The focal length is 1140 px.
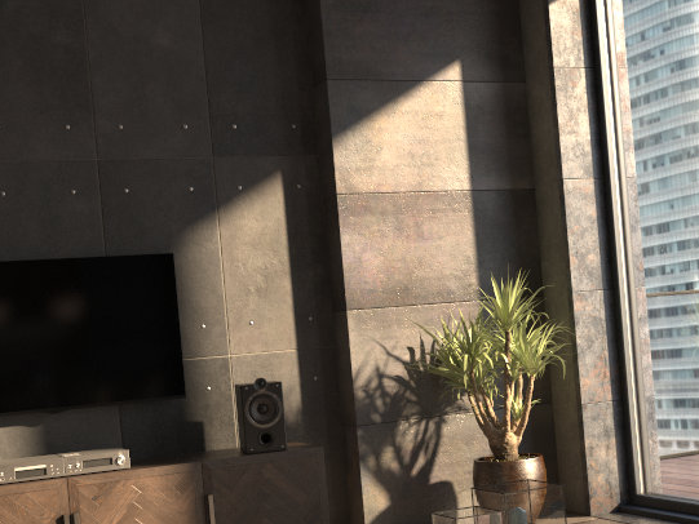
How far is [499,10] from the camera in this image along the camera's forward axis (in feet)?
21.0

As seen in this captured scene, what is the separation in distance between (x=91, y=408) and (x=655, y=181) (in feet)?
10.0

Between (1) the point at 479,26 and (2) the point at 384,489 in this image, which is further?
(1) the point at 479,26

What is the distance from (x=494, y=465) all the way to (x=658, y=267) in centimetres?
133

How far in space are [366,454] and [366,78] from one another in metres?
1.97

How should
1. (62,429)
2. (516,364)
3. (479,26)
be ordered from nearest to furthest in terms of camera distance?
(62,429) → (516,364) → (479,26)

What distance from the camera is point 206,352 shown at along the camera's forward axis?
5.79 meters

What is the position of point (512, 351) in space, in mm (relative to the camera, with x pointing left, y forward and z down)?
(-809, 5628, 447)

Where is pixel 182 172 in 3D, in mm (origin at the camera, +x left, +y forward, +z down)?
(839, 5841, -448)

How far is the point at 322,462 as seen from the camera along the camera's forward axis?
542 centimetres

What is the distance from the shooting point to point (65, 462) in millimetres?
5016

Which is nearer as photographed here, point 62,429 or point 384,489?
point 62,429

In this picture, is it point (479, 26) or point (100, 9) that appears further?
point (479, 26)

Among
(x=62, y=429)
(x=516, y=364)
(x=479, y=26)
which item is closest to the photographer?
(x=62, y=429)

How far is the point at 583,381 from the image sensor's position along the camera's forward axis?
19.7 feet

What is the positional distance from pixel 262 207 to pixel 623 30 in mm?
2097

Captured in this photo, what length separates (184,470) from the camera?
516 centimetres

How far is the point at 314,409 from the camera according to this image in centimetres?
599

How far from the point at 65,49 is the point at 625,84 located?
9.36ft

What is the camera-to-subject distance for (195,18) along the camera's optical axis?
5.95m

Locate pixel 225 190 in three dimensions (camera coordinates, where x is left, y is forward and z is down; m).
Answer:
(0.63, 5.92, -0.36)

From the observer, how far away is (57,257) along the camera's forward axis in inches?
219

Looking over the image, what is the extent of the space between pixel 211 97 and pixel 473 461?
2363 millimetres
